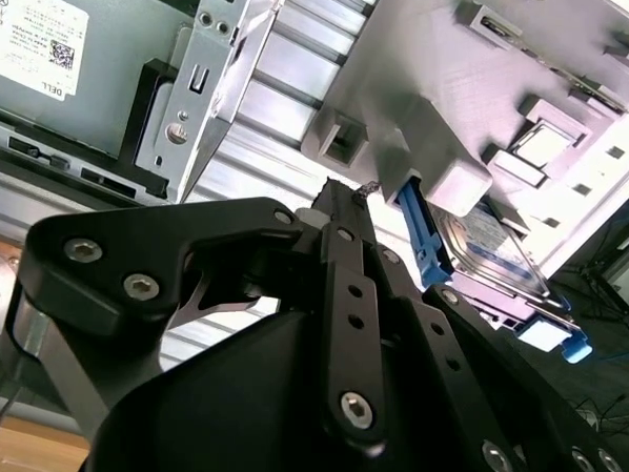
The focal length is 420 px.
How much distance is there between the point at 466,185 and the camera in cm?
22.2

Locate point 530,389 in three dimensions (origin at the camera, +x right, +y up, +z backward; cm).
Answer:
(4.8, -3.4, -9.3)

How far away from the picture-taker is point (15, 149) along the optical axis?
19.1cm

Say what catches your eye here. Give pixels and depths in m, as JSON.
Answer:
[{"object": "disk", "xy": [490, 246], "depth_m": 0.291}]

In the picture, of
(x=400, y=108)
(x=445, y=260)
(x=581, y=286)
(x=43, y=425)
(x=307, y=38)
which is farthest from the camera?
(x=581, y=286)

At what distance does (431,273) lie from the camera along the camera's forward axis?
0.24 metres

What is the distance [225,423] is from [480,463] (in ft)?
0.13

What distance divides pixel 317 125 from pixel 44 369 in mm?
300

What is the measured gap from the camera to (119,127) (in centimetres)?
19.4

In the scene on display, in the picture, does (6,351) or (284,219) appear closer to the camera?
(6,351)

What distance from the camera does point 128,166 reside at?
19.6 centimetres

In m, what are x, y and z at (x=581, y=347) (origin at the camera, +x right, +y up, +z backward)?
(0.166, -0.070, -0.260)

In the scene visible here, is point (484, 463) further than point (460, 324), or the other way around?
point (460, 324)

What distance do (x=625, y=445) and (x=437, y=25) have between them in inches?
96.63

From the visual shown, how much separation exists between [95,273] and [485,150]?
0.35 m

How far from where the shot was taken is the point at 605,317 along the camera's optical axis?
1305 mm

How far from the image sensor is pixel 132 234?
8.2cm

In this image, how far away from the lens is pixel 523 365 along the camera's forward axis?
0.335ft
